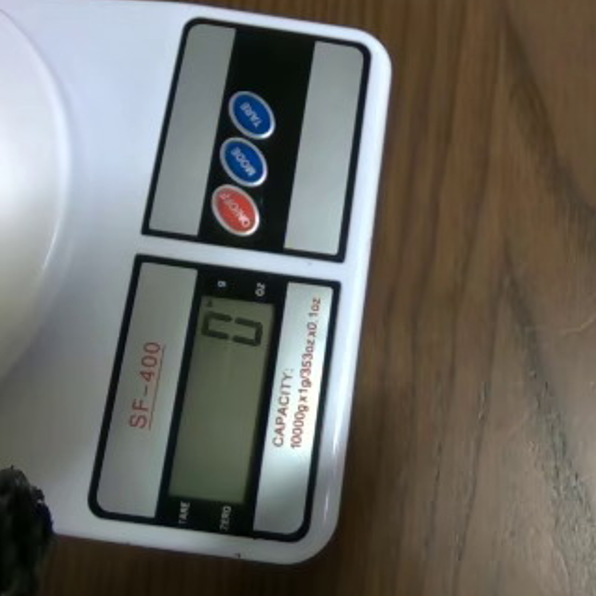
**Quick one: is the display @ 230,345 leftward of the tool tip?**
Yes.

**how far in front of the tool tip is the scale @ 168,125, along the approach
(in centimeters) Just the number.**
10.6

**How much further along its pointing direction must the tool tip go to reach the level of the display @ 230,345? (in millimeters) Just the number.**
69

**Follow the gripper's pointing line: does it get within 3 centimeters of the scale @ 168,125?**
No.

